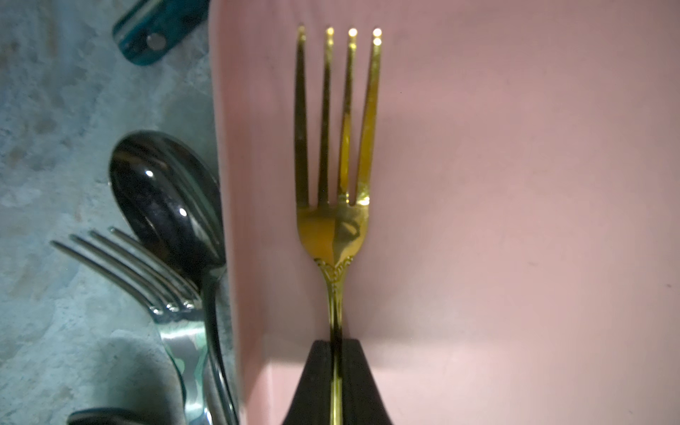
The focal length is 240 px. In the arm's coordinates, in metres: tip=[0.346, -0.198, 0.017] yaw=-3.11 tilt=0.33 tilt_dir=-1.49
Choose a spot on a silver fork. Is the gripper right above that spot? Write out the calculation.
Silver fork: pixel (147, 272)
Where the gripper would land: (337, 348)
Gap right in the picture: about -0.080 m
Gap up in the picture: about 0.028 m
Picture right, in the arm's axes = (cos(yaw), sin(yaw)) = (cos(-3.11), sin(-3.11)) = (-1.000, -0.032)
Picture up, in the arm's axes = (-sin(yaw), cos(yaw)) = (0.032, -1.000)
Move = gap right * picture right + gap up * picture up = -0.080 * (-1.000, -0.032) + 0.028 * (0.032, -1.000) = (0.081, -0.025) m
Target = tip + move = (0.346, -0.198) + (0.081, -0.025) = (0.427, -0.223) m
Length of the move = sqrt(0.081^2 + (-0.025)^2) = 0.085 m
Lined up (within 0.02 m)? 0.085 >= 0.02, so no
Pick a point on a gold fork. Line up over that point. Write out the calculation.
Gold fork: pixel (336, 227)
Where the gripper would land: (337, 348)
Gap right in the picture: about 0.000 m
Gap up in the picture: about 0.047 m
Picture right, in the arm's axes = (cos(yaw), sin(yaw)) = (cos(-3.11), sin(-3.11)) = (-1.000, -0.032)
Picture up, in the arm's axes = (-sin(yaw), cos(yaw)) = (0.032, -1.000)
Move = gap right * picture right + gap up * picture up = 0.000 * (-1.000, -0.032) + 0.047 * (0.032, -1.000) = (0.002, -0.047) m
Target = tip + move = (0.346, -0.198) + (0.002, -0.047) = (0.348, -0.245) m
Length of the move = sqrt(0.002^2 + (-0.047)^2) = 0.047 m
Lined up already (within 0.02 m)? 0.047 >= 0.02, so no
